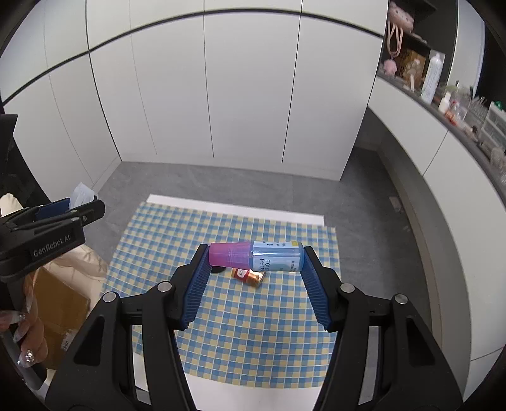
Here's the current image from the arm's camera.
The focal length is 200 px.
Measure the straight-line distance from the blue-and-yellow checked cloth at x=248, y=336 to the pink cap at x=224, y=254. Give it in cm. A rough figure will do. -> It's about 34cm.
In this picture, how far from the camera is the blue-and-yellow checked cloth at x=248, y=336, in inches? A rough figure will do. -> It's about 13in away.
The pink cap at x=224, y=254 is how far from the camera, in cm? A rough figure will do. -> I'd say 11cm.
